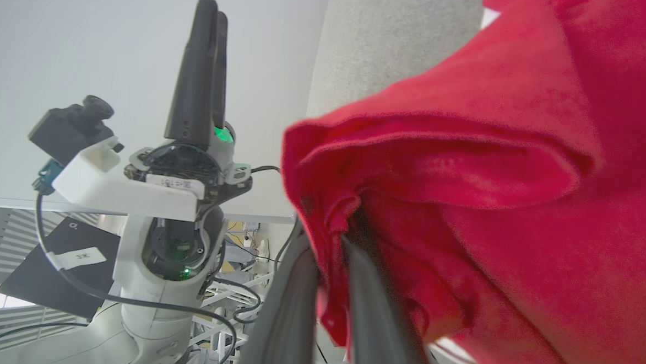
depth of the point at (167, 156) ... 16.3 centimetres
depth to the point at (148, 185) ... 15.3 centimetres
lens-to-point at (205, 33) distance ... 15.0 centimetres
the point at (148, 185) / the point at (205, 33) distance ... 9.1 centimetres
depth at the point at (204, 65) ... 15.2 centimetres
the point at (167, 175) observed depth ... 16.2 centimetres
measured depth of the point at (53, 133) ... 16.7 centimetres
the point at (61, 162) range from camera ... 17.2 centimetres
